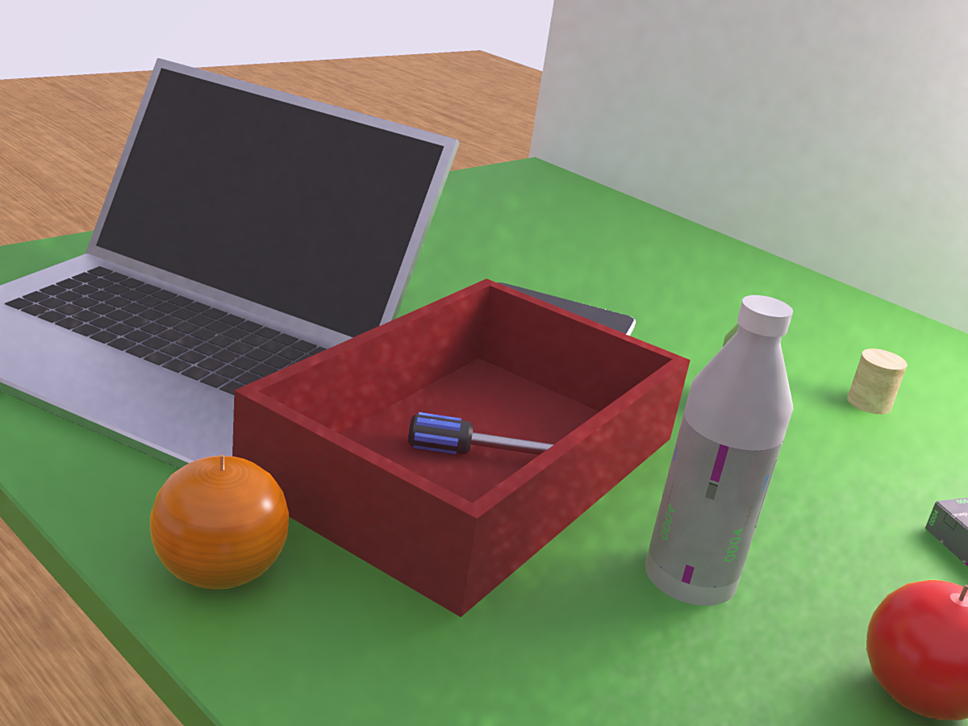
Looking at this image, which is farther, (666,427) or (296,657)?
(666,427)

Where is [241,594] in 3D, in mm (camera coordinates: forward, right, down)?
(644, -147, 140)

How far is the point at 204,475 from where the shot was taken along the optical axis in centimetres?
62.0

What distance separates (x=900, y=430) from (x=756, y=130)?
49.4 centimetres

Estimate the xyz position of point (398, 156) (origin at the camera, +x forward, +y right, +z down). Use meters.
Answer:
(0.931, -0.075, -0.182)

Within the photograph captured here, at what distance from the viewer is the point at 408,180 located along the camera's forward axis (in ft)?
3.035

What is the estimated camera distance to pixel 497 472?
0.797 meters

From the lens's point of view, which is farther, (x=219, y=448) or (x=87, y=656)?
(x=87, y=656)

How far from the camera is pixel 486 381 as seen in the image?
3.020ft

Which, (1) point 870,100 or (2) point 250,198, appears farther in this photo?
(1) point 870,100

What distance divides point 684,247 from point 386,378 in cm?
58.6

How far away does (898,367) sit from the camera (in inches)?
37.74

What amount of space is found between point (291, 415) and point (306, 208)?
1.037 feet

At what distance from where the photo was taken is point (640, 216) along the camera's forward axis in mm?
1388

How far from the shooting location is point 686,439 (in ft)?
2.172

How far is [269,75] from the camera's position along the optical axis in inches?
216.64

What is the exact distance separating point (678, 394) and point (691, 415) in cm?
20.4
